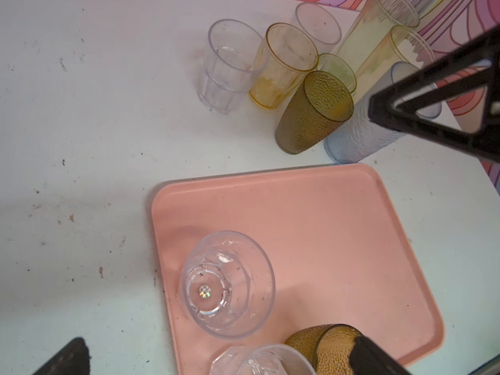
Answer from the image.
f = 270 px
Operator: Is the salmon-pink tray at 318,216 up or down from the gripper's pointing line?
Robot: Move the gripper down.
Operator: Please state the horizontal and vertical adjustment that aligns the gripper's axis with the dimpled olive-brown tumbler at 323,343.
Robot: You'd move 3.7 inches right and 5.1 inches down.
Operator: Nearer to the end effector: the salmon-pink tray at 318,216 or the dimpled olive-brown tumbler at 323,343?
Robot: The nearer one: the dimpled olive-brown tumbler.
